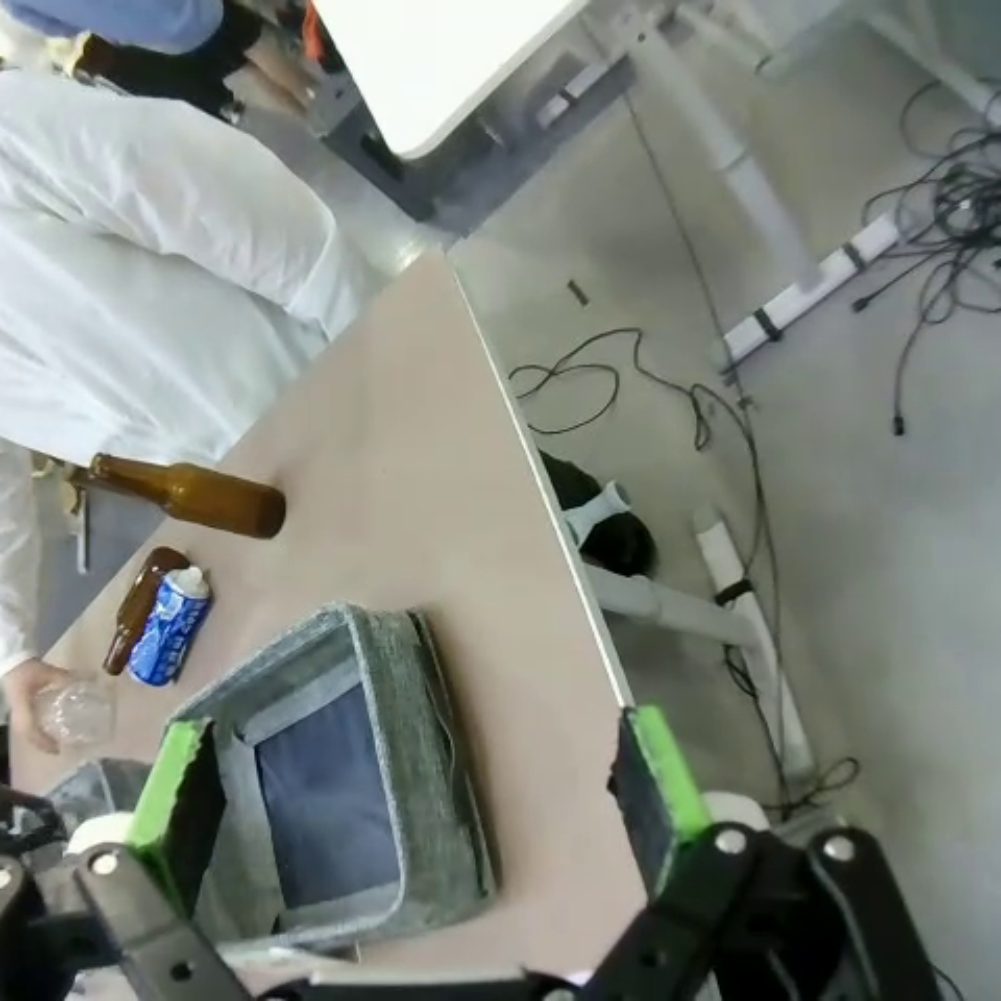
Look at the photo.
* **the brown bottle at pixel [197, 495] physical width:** 5 cm
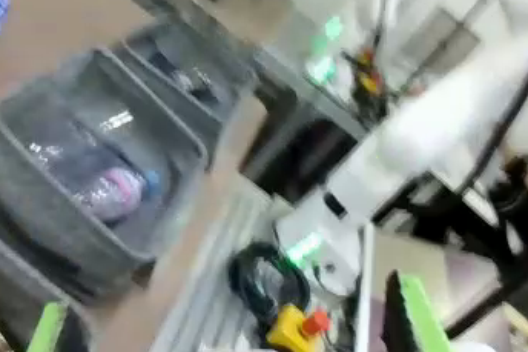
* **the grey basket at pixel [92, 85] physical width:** 23 cm
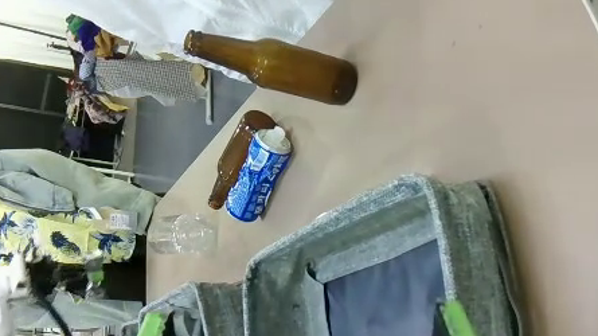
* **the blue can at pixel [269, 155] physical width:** 5 cm
